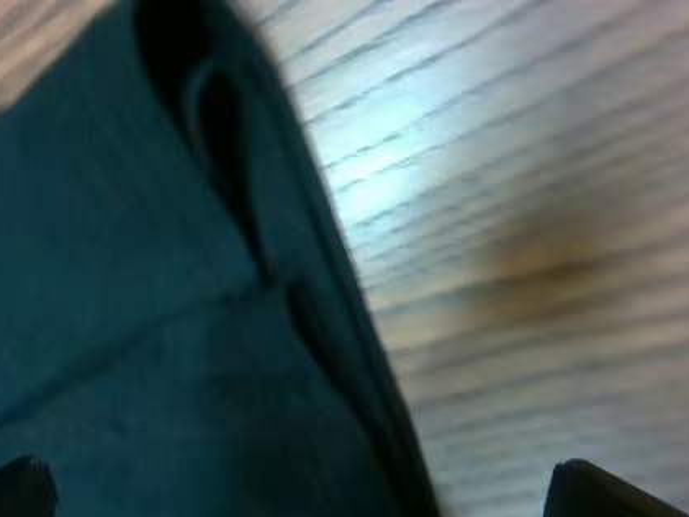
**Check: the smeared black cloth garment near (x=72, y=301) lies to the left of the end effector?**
Yes

